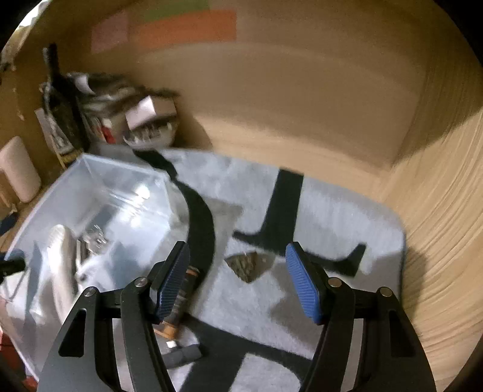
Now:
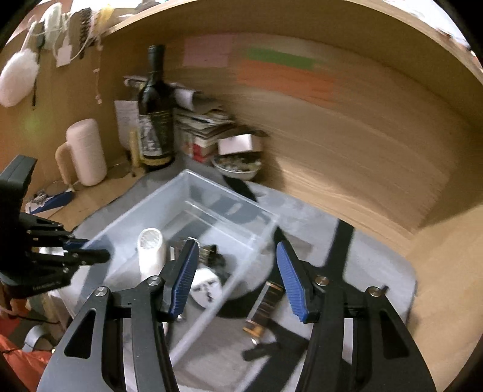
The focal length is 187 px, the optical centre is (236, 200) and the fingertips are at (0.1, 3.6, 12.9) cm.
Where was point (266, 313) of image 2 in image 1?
[177, 307]
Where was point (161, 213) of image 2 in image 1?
[71, 208]
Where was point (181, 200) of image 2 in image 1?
[89, 188]
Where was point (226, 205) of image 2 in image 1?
[131, 182]
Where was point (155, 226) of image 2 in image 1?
[64, 222]
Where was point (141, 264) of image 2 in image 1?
[50, 265]
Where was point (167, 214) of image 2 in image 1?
[78, 206]
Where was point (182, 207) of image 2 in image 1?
[92, 195]
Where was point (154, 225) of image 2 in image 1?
[65, 221]
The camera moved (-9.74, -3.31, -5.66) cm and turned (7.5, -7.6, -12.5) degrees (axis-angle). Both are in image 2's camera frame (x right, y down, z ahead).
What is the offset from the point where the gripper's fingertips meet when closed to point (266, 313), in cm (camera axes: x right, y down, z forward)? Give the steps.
Match in image 1: (177, 307)
Lens distortion: too large to triangulate
Depth by eye ≈ 20.1 cm
Right of the camera ≈ 3.7 cm
Down from the camera ≈ 14.2 cm
Offset = (right, down, depth) - fingertips = (3.7, 14.2, 20.1) - (0.1, 3.6, 12.9) = (3.6, 10.6, 7.2) cm
Would closing now pinch that exact spot? no
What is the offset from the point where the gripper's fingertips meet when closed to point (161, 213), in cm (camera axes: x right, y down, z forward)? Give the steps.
Match in image 1: (71, 208)
Lens distortion: too large to triangulate
Depth by eye ≈ 27.6 cm
Right of the camera ≈ -11.8 cm
Down from the camera ≈ 2.1 cm
Offset = (right, down, depth) - fingertips = (-11.8, 2.1, 27.6) - (0.1, 3.6, 12.9) = (-11.9, -1.5, 14.7) cm
Would closing now pinch that exact spot? no
